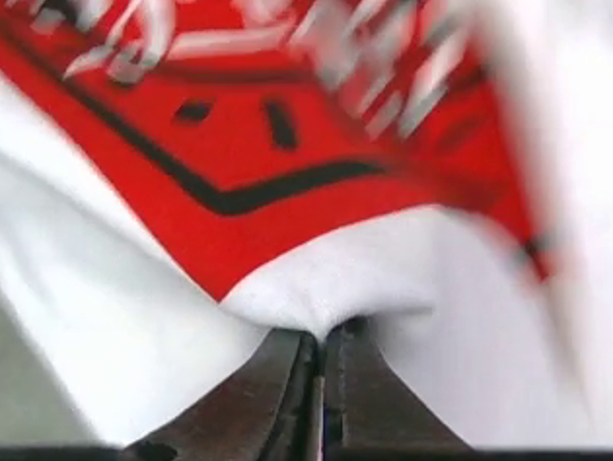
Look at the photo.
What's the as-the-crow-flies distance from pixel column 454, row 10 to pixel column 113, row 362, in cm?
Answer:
13.5 cm.
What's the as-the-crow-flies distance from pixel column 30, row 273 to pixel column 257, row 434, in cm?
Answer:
13.0 cm.
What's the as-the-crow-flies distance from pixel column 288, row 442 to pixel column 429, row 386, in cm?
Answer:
9.8 cm.
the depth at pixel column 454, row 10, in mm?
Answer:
220 mm.
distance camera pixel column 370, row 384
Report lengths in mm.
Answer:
97 mm.
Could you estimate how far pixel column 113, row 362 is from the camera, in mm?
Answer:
187 mm.
